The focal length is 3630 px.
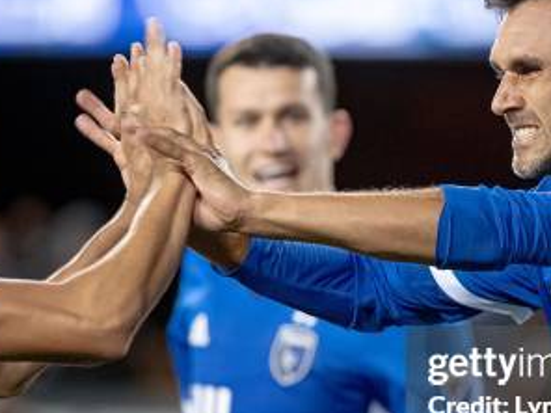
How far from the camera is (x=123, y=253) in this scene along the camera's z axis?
7.15 meters

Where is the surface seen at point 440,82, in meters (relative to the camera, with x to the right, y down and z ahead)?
(1.18, -0.89, 26.09)

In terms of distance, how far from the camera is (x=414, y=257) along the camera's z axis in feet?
22.5

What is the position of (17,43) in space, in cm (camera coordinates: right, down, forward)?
(-157, -99, 2208)

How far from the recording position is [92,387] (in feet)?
68.1

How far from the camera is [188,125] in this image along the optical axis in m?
7.79

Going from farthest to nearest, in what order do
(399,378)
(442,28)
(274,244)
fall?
(442,28) > (399,378) > (274,244)

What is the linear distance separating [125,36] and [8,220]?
2.60 meters

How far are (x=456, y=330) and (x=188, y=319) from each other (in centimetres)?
121

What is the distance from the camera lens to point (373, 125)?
2556 centimetres

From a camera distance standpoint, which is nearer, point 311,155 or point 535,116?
point 535,116

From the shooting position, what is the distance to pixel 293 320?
10.1m

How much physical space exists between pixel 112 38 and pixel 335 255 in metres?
13.4

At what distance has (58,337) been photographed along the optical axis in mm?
6922

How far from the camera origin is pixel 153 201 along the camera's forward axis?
290 inches

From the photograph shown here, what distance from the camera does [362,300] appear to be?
824cm

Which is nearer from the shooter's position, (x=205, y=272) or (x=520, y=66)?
(x=520, y=66)

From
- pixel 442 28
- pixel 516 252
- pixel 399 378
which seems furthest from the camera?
pixel 442 28

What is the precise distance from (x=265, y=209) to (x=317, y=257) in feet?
4.34

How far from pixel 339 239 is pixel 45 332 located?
594 mm

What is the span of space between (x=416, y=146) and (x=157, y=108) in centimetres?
1792

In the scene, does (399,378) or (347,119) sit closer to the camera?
(399,378)

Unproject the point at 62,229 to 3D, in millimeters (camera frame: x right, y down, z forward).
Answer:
(-1311, 143, 22324)
